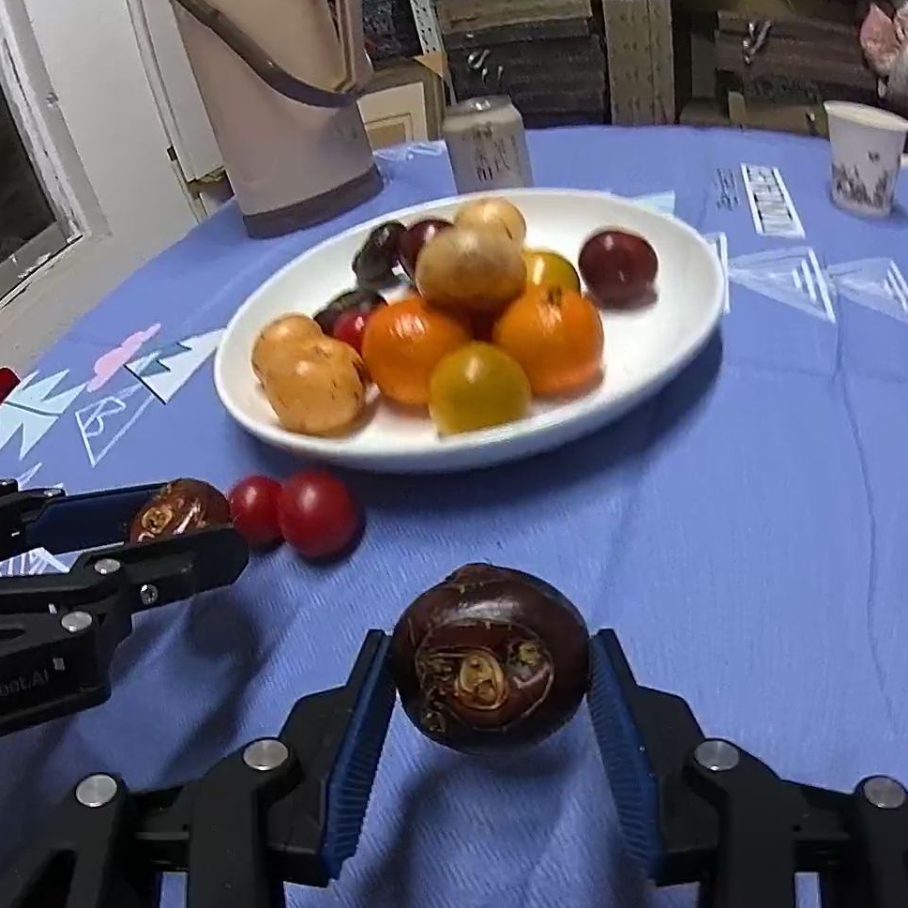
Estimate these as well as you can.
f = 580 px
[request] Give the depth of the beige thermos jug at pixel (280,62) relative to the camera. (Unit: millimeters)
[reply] 383 mm
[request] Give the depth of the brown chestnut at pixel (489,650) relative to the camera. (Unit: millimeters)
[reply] 107 mm
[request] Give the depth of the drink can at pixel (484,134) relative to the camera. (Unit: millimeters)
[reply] 380 mm
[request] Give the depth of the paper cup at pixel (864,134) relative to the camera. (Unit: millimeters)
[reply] 295 mm
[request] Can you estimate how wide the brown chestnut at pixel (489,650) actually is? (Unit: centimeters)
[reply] 3.9 cm
